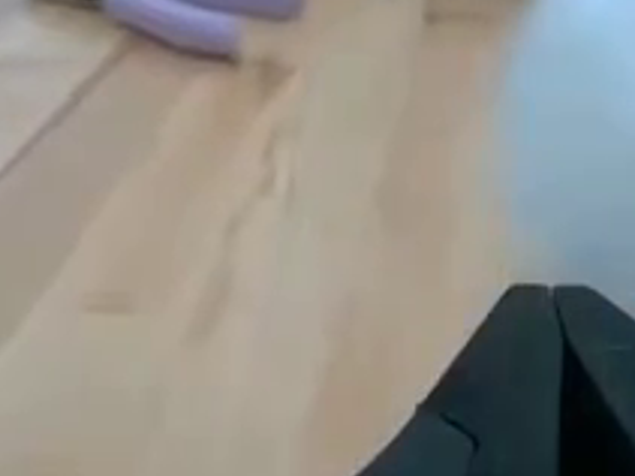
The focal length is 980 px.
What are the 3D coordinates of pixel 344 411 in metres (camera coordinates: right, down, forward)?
(0.008, 0.045, 0.263)

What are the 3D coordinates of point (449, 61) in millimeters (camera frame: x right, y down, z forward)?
(61, -80, 436)

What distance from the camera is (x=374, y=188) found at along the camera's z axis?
0.351 meters

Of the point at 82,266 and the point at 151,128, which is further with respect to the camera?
the point at 151,128

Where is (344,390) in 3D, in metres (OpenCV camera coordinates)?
(0.008, 0.041, 0.269)

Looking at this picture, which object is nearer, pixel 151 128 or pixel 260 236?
pixel 260 236

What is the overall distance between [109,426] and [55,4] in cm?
28.0

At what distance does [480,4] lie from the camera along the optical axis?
49.1 cm

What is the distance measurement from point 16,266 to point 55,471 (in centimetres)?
8.6

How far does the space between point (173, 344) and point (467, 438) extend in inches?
8.76

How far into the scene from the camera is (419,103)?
403mm

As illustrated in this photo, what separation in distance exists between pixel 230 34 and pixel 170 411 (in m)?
0.212

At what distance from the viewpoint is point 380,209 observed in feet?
1.116

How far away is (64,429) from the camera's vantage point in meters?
0.260

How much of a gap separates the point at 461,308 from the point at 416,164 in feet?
0.274

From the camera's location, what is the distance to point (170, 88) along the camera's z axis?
0.412 metres

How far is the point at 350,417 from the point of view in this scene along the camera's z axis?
0.856ft

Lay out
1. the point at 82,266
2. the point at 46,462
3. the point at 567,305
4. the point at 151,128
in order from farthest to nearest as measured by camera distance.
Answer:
1. the point at 151,128
2. the point at 82,266
3. the point at 46,462
4. the point at 567,305

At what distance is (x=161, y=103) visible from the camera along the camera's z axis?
1.319ft

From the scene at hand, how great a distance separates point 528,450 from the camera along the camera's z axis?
0.067m

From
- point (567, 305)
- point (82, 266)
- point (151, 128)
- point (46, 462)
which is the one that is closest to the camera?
point (567, 305)
